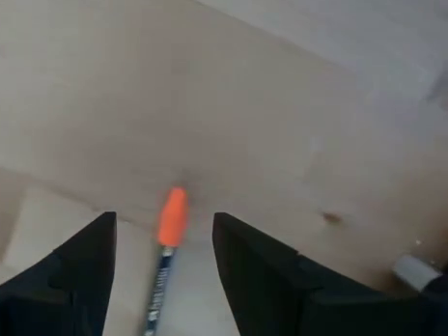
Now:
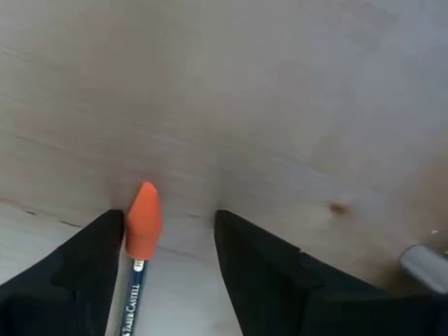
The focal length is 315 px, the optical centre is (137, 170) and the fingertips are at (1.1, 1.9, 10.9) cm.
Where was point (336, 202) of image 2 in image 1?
[329, 212]
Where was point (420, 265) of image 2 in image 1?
[407, 270]
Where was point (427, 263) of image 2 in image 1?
[414, 269]
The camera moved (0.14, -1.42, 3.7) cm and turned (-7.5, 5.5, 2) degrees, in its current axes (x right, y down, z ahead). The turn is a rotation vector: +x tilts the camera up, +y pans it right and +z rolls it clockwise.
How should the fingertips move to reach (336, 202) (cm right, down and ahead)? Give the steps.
Match in image 1: (329, 212)
Lens distortion: small
Corrected for the turn = (329, 212) rotated by (7.5, -5.5, -2) degrees = (289, 164)
Parallax in x = 289 - 336 = -47 px
Pixels from centre = 289 - 137 = 152 px
Depth = (focal length · move right - pixels from centre · move ahead) / parallax = (315 · 0.14 - 152 · 3.7) / (-47) = (44.1 - 562.4) / (-47) = -518.3 / (-47) = 11.0 cm
Right of the camera = (x - centre x) · depth / focal length = (336 - 137) · 11.0 / 315 = 6.9 cm
Down from the camera = (y - centre y) · depth / focal length = (202 - 170) · 11.0 / 315 = 1.1 cm
From the fingertips = (right, down, depth) - fingertips = (6.9, 1.1, 11.0) - (1.1, 1.9, 10.9) = (5.8, -0.8, 0.1) cm
Between the fingers? no
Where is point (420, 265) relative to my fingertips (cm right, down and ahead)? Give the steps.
Match in image 1: (407, 270)
Lens distortion: small
Corrected for the turn = (407, 270) rotated by (7.5, -5.5, -2) degrees = (354, 213)
Parallax in x = 354 - 420 = -66 px
Pixels from centre = 354 - 137 = 217 px
Depth = (focal length · move right - pixels from centre · move ahead) / parallax = (315 · 0.14 - 217 · 3.7) / (-66) = (44.1 - 802.9) / (-66) = -758.8 / (-66) = 11.5 cm
Right of the camera ≈ 10.5 cm
Down from the camera ≈ 3.5 cm
From the fingertips = (right, down, depth) - fingertips = (10.5, 3.5, 11.5) - (1.1, 1.9, 10.9) = (9.4, 1.6, 0.6) cm
Between the fingers? no
